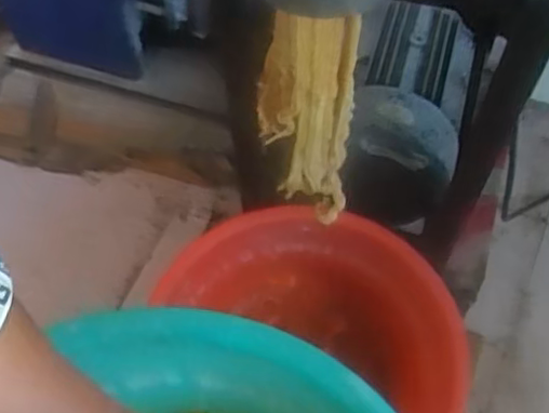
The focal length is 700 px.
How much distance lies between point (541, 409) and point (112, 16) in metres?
1.023

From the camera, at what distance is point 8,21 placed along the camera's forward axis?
4.862 ft

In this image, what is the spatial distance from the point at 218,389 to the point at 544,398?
790 millimetres

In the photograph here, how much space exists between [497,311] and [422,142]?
421 millimetres

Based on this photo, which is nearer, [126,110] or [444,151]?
[444,151]

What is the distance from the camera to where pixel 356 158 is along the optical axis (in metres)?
1.004

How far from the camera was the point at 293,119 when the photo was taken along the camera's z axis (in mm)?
541

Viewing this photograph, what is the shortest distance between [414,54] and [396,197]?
21.8 cm

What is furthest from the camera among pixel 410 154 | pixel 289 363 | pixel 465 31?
pixel 465 31

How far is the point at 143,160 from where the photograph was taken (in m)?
1.354

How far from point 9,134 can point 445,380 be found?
0.941 metres

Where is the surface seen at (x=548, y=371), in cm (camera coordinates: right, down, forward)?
(47.2, 28.4, 118.4)

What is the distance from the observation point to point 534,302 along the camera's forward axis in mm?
1230

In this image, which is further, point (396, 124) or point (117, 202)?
point (117, 202)

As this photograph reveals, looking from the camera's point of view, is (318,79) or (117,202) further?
(117,202)

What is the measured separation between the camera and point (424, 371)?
3.430ft

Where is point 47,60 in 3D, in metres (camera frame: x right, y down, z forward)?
(-0.468, -0.301, 1.456)

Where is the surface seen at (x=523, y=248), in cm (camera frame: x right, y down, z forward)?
(45.0, 7.5, 125.2)

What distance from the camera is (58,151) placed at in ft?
4.490

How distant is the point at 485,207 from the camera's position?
126.5 centimetres

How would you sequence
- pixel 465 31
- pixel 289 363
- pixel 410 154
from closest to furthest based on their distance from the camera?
pixel 289 363, pixel 410 154, pixel 465 31

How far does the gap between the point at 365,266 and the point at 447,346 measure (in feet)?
0.557

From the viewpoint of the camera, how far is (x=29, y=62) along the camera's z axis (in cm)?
146.1
